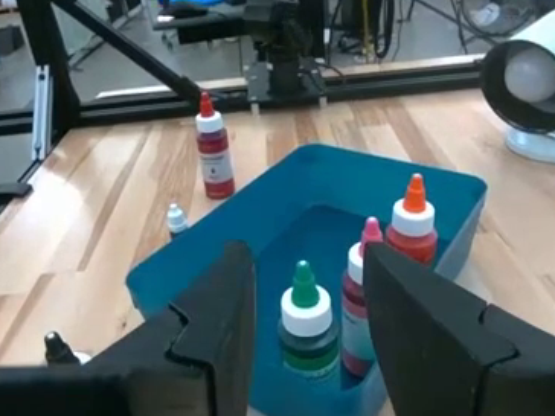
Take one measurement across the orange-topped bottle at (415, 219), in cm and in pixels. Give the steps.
Actual span ≈ 2.6 cm
Edges: (392, 219), (433, 219)
Span in pixels = 433 − 392 = 41 px
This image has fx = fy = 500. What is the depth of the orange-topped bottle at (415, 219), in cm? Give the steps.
Distance = focal length × actual span / span in pixels = 500 × 2.6 / 41 = 31.7 cm
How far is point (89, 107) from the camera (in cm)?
84.5
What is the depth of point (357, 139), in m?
0.668
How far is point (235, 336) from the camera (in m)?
0.073
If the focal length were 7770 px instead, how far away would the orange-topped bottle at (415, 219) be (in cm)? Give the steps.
Distance = focal length × actual span / span in pixels = 7770 × 2.6 / 41 = 492.7 cm
